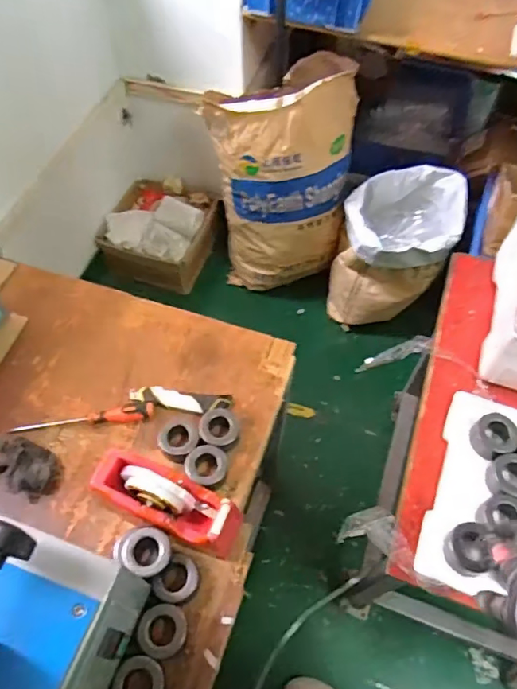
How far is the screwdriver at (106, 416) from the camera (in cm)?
82.1
